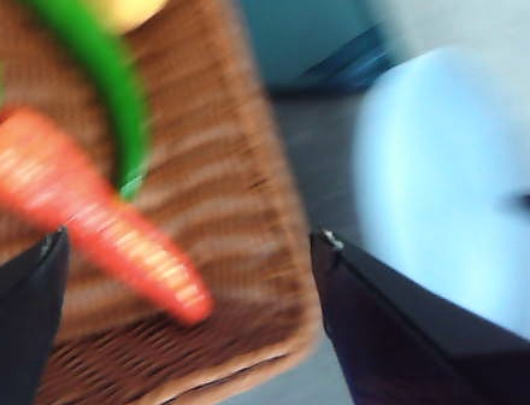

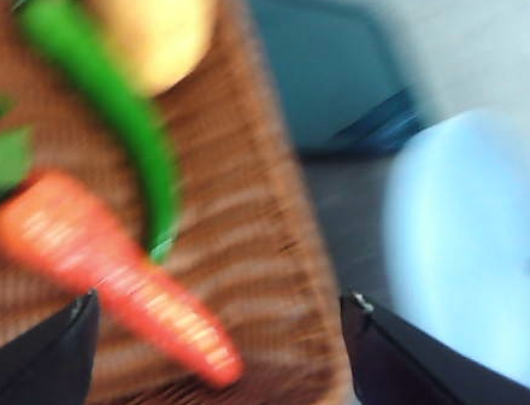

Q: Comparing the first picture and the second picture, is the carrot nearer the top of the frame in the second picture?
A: no
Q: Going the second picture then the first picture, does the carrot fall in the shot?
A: no
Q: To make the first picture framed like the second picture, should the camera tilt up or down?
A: up
